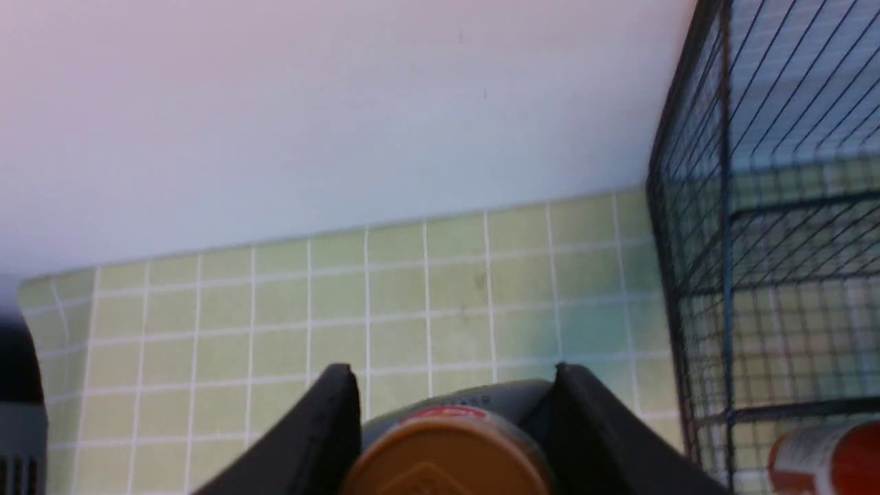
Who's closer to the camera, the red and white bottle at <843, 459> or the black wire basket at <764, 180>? the red and white bottle
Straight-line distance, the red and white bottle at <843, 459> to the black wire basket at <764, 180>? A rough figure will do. 22 centimeters
